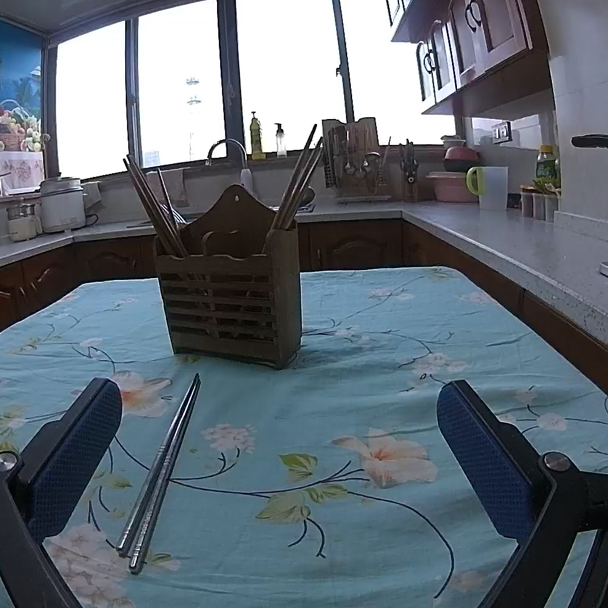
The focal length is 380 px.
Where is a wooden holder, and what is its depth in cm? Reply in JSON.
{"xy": [229, 299], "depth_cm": 38.3}
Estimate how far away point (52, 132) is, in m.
2.173
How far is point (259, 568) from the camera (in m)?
0.150
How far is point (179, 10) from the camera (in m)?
1.957
